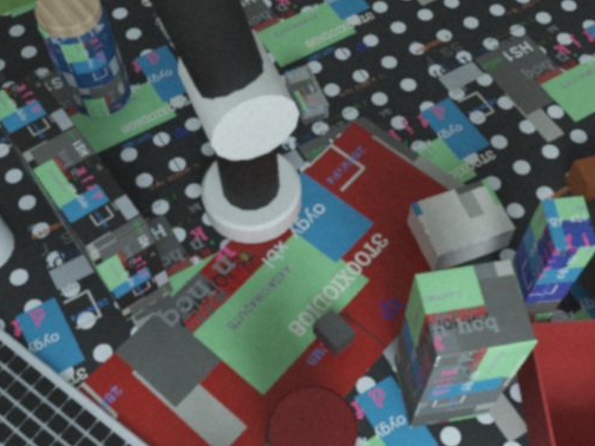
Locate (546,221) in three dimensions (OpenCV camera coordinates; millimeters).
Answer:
(206, -1, 633)

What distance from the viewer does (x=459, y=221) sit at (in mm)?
812

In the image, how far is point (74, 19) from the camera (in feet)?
2.694

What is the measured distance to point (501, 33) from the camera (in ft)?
3.277

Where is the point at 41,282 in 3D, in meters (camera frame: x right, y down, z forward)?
(-0.278, 0.065, 0.834)

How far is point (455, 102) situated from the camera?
945 millimetres

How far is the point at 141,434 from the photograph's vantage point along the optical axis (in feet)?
2.451

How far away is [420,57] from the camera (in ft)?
3.221

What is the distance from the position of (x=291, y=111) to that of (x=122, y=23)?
0.433m

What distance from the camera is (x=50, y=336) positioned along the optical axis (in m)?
0.802

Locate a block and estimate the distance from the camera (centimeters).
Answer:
(333, 332), 76.9 centimeters

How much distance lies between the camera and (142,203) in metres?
0.882
